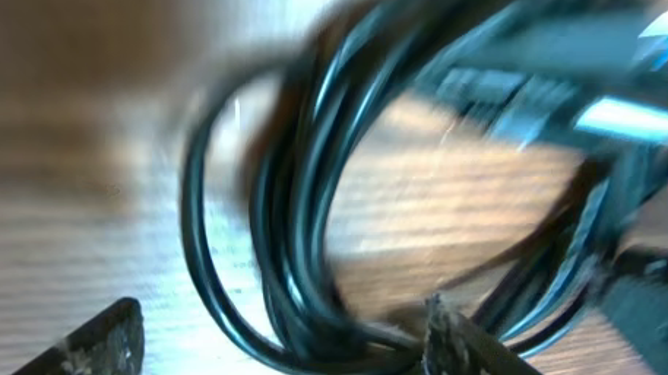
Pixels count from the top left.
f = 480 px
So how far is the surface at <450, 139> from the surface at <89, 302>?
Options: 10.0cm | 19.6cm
10.0cm
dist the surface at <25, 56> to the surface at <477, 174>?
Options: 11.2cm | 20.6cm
11.2cm
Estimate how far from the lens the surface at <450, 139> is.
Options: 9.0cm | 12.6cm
12.6cm
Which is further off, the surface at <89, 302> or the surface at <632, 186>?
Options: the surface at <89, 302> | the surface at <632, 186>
the surface at <632, 186>
